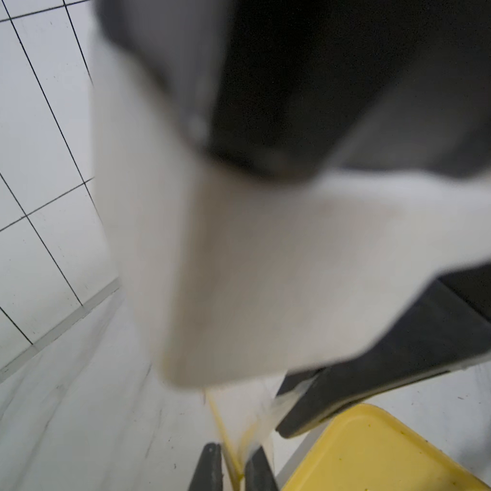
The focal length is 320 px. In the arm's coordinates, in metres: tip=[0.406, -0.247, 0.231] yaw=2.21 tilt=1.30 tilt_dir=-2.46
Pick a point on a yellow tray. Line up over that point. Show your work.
Yellow tray: at (376, 487)
Going straight down, the gripper lands at: (227, 457)
Gap right in the image ≈ 0.096 m
Gap up in the image ≈ 0.049 m (as if seen from straight overhead; perspective puts the point's pixel below the landing spot)
Image right, in the arm's axes = (cos(yaw), sin(yaw)) = (cos(2.21), sin(2.21)) = (-0.597, 0.803)
Image up, in the arm's axes = (-sin(yaw), cos(yaw)) = (-0.803, -0.597)
Move = gap right * image right + gap up * image up = 0.096 * (-0.597, 0.803) + 0.049 * (-0.803, -0.597) = (-0.097, 0.048) m
Goal = tip + move = (0.406, -0.247) + (-0.097, 0.048) = (0.309, -0.199) m
Length of the move = sqrt((-0.097)^2 + 0.048^2) = 0.108 m
Lined up before moving (within 0.02 m)? 0.108 >= 0.02, so no
